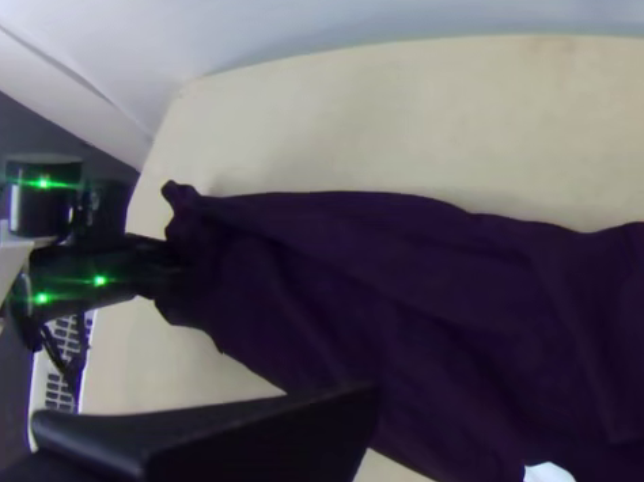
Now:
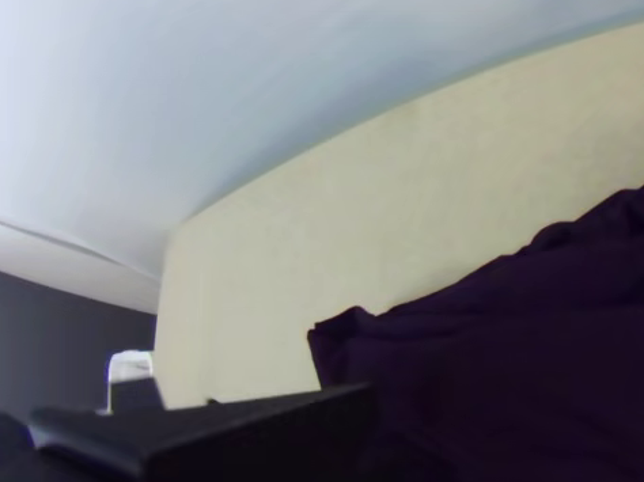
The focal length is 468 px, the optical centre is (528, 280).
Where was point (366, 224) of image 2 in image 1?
[471, 159]
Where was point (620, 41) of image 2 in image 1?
out of view
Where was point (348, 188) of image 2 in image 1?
[453, 104]
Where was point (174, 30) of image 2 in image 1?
out of view
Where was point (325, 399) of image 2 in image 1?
on the gripper
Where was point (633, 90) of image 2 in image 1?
out of view
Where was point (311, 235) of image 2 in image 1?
[382, 145]
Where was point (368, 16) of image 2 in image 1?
out of view
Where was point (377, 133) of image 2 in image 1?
[510, 53]
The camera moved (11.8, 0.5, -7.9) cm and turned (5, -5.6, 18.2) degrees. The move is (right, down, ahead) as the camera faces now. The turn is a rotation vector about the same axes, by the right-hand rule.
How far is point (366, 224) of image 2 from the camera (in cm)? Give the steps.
Same point in image 1: (471, 159)
Lens distortion: too large to triangulate
Depth ~ 40.0 cm
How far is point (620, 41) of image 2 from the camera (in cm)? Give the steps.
Same point in image 1: out of view, so can't triangulate
Depth ~ 32.4 cm
